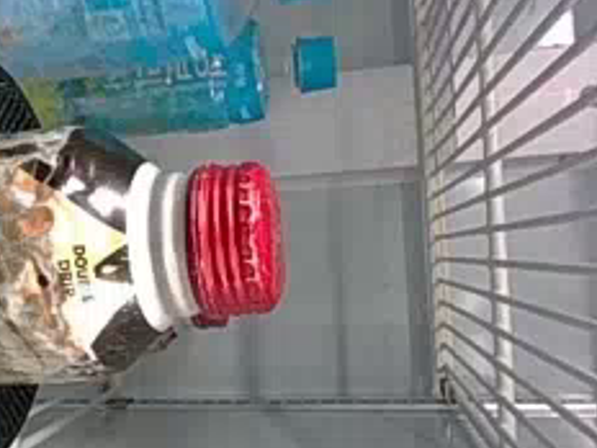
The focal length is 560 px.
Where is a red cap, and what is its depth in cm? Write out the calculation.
Location: (235, 230)
Edge pixels: (230, 169), (240, 316)
Size in pixels = √((240 − 230)² + (316 − 169)²) = 147 px
Real size ≈ 3.2 cm
Depth = focal length × real size / size in pixels = 560 × 3.2 / 147 = 12.2 cm
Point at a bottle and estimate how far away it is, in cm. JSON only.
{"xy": [1, 258], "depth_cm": 11.5}
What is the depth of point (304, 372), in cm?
49.2
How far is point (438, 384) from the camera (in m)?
0.437
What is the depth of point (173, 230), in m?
0.121
